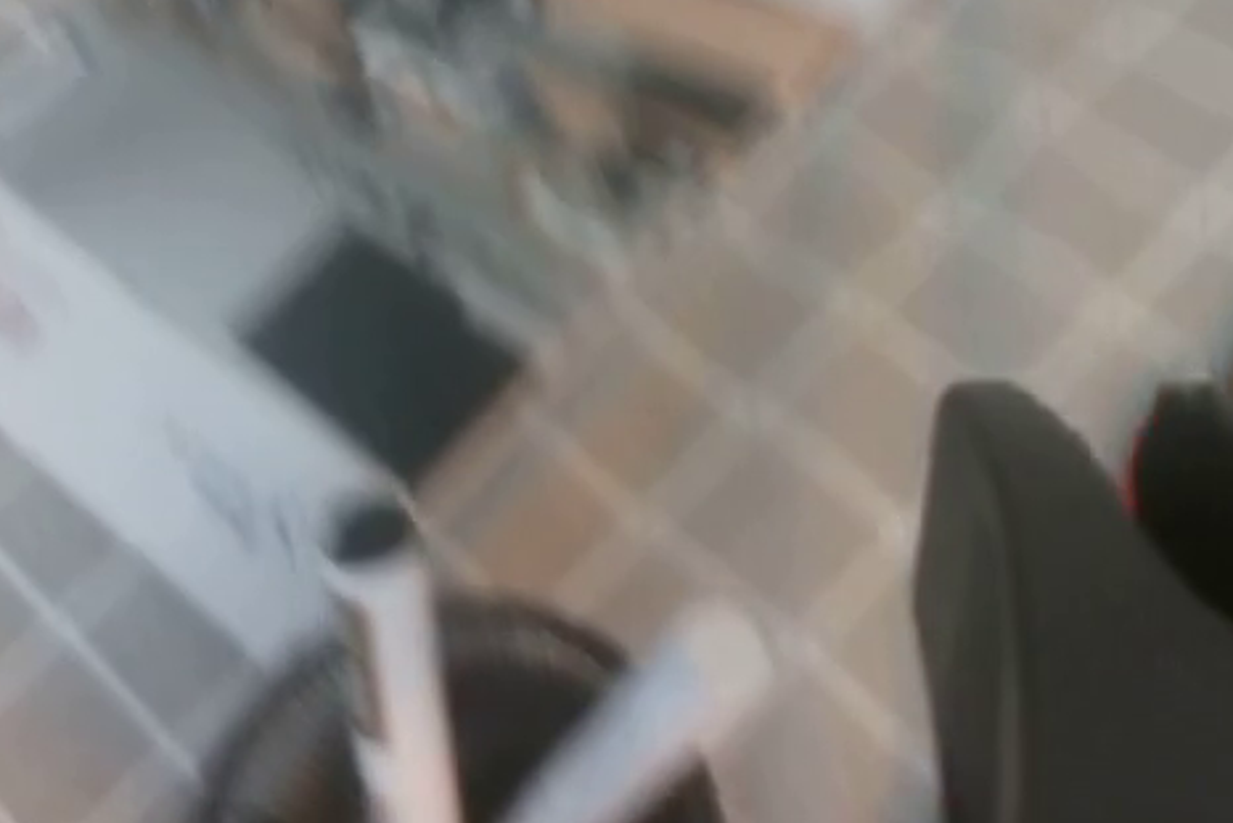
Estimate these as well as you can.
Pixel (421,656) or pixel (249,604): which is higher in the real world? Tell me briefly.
Of pixel (421,656) and pixel (249,604), pixel (421,656) is higher.
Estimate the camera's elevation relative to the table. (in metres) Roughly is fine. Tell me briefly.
The camera is 0.36 metres above the table.
